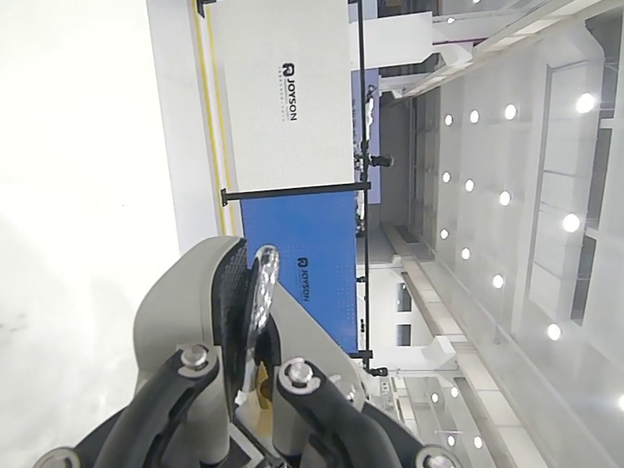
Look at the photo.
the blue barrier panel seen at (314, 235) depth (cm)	309
